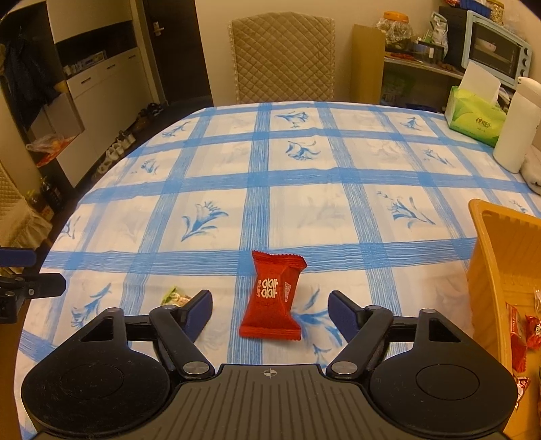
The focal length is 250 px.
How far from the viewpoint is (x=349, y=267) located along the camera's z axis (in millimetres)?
213

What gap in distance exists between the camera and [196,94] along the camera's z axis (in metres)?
2.567

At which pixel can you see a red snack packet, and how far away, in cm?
(272, 297), 17.3 cm

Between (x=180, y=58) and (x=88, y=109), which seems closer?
(x=88, y=109)

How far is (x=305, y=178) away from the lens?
29.7cm

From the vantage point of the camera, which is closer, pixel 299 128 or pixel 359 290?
pixel 359 290

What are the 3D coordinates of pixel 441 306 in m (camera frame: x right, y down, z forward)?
(0.149, 0.063, 0.177)

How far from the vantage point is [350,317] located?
0.101m

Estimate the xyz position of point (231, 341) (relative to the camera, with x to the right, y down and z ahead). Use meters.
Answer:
(-0.029, 0.081, 0.180)

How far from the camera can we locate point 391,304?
0.611 feet

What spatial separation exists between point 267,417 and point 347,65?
1.355 meters

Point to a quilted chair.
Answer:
(282, 57)

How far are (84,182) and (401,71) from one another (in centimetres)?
234.9

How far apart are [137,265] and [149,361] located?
0.676 ft

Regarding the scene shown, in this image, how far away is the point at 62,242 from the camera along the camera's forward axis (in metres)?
0.267

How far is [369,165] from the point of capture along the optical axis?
0.309 meters

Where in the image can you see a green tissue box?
[474, 115]

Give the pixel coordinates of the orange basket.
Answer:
[486, 270]

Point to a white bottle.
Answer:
(516, 125)

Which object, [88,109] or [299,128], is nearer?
[299,128]

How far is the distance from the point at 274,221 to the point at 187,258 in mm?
93

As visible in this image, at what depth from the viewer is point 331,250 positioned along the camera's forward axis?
227mm
